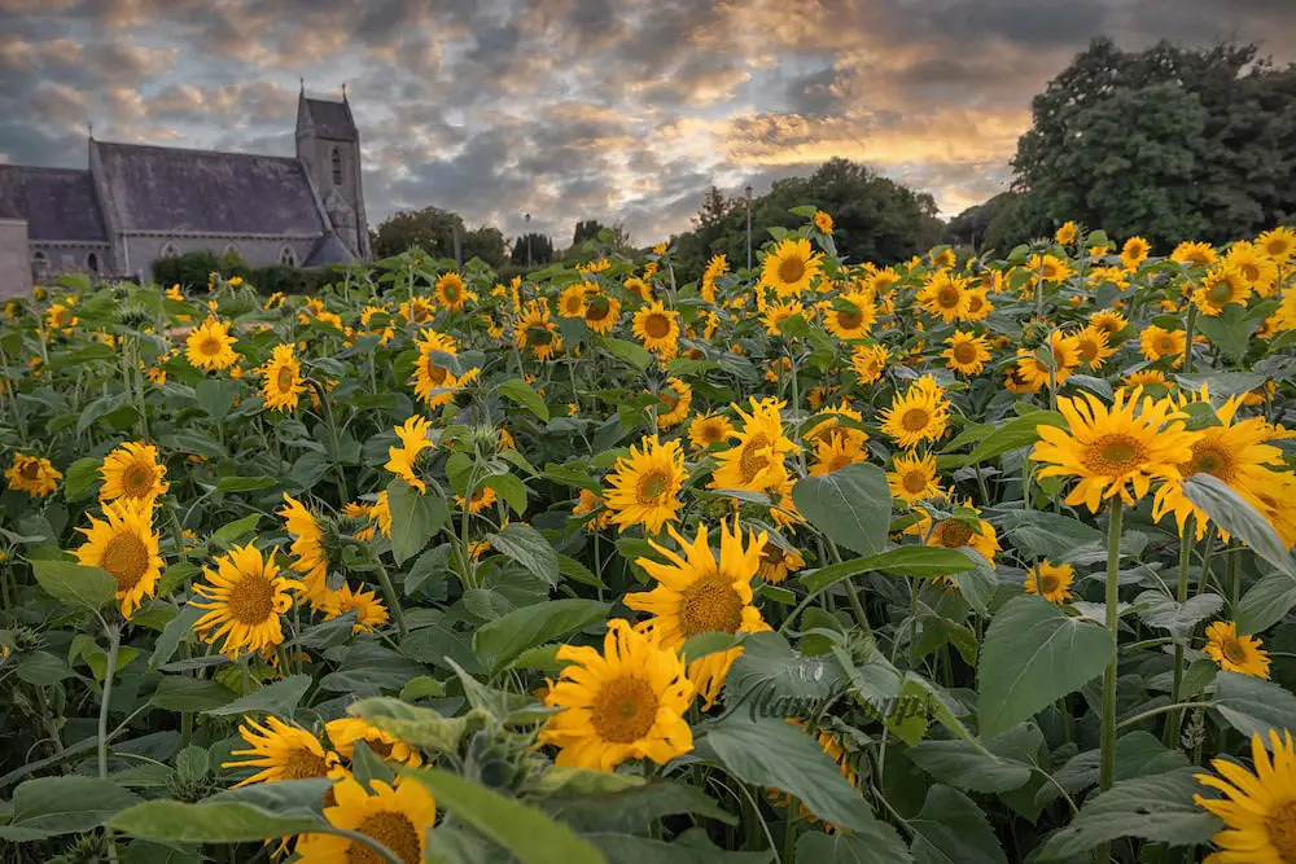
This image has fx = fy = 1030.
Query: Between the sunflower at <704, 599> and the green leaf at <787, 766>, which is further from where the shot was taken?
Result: The sunflower.
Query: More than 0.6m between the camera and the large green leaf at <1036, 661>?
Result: Yes.
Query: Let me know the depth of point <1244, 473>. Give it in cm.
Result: 116.7cm.
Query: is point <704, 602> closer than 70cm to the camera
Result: No.
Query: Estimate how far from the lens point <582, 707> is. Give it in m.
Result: 0.949m.
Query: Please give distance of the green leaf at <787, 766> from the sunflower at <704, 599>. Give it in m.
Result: 0.229m.
